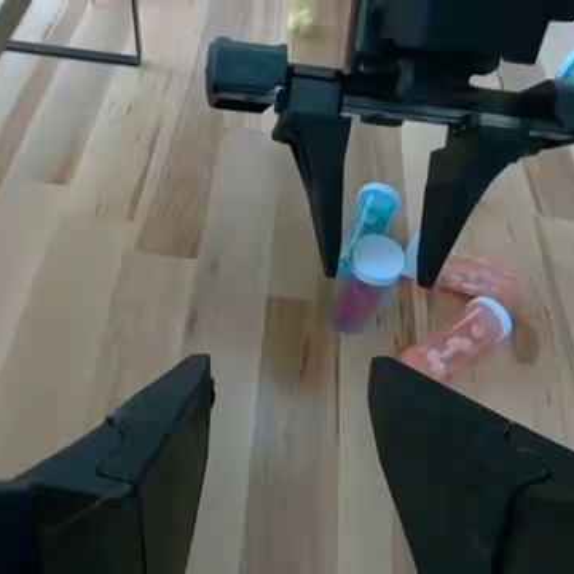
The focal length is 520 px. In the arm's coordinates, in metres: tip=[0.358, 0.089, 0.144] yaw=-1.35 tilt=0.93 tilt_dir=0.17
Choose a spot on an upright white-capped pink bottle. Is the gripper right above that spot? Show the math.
Upright white-capped pink bottle: at (362, 283)
Where the gripper would land: (253, 517)
Error right in the picture ≈ 0.052 m
Error up in the picture ≈ 0.102 m
Picture right, in the arm's axes = (cos(yaw), sin(yaw)) = (cos(-1.35), sin(-1.35)) = (0.219, -0.976)
Picture up, in the arm's axes = (-sin(yaw), cos(yaw)) = (0.976, 0.219)
Move = error right * picture right + error up * picture up = 0.052 * (0.219, -0.976) + 0.102 * (0.976, 0.219) = (0.111, -0.028) m
New position = tip + move = (0.358, 0.089) + (0.111, -0.028) = (0.469, 0.061) m
Length of the move = sqrt(0.111^2 + (-0.028)^2) = 0.114 m
Lined up (within 0.02 m)? 0.114 >= 0.02, so no
